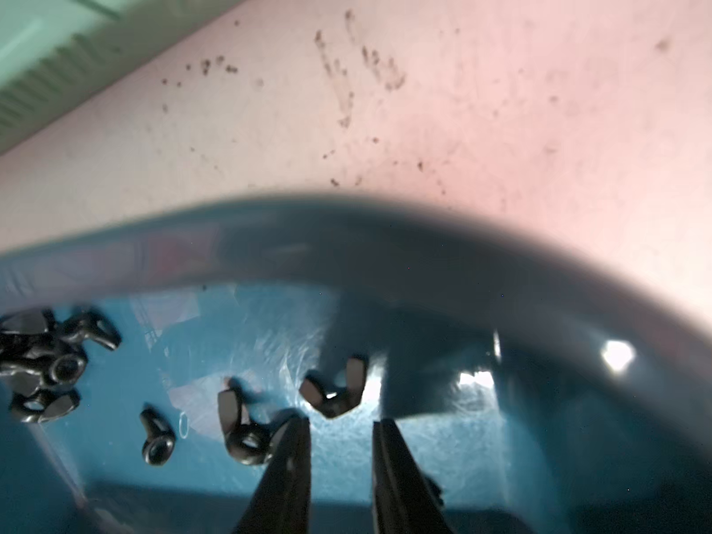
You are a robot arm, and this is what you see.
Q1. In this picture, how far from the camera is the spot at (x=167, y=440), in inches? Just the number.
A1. 5.2

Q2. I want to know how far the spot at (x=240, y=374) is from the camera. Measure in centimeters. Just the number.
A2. 11.5

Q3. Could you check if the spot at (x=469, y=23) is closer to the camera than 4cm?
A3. No.

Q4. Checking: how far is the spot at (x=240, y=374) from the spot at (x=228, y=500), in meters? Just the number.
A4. 0.072

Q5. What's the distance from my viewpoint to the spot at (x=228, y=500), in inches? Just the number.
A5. 5.5

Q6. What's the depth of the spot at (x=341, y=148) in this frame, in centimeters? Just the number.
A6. 8.3

